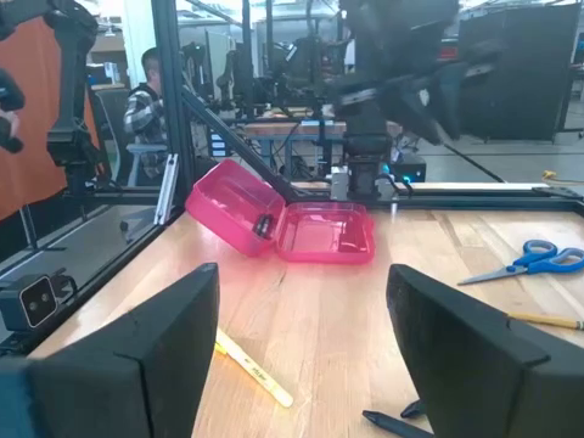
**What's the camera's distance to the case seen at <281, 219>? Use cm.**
68.0 centimeters

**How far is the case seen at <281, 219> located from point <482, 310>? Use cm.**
60.5 centimeters

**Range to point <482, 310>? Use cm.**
7.8 centimeters

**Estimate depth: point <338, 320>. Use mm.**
420 millimeters

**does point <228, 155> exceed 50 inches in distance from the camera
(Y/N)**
N

